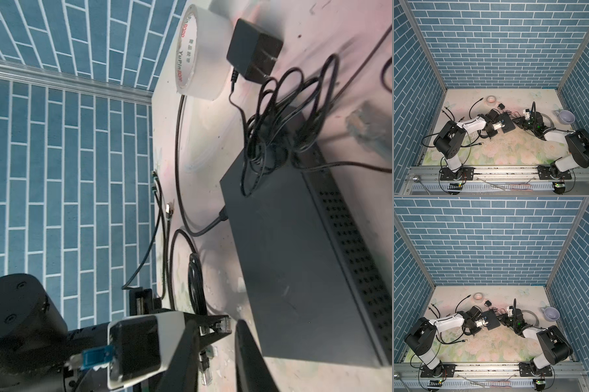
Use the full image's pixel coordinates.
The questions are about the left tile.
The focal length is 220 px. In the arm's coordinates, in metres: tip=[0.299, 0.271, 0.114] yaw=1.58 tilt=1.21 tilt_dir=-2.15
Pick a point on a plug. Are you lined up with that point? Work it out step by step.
Plug: at (222, 326)
Where the gripper would land if it went straight down: (330, 304)
Error right in the picture ≈ -0.113 m
Error up in the picture ≈ -0.053 m
Picture right, in the arm's axes = (cos(yaw), sin(yaw)) = (cos(1.58), sin(1.58)) = (-0.009, 1.000)
Picture up, in the arm's axes = (-sin(yaw), cos(yaw)) = (-1.000, -0.009)
Move = error right × picture right + error up × picture up = -0.113 × (-0.009, 1.000) + (-0.053) × (-1.000, -0.009) = (0.054, -0.113) m
Target = tip + move = (0.299, 0.271) + (0.054, -0.113) = (0.353, 0.158) m
Distance to move = √(0.054² + (-0.113)²) = 0.125 m
Lined up (within 0.02 m)? 0.125 ≥ 0.02, so no
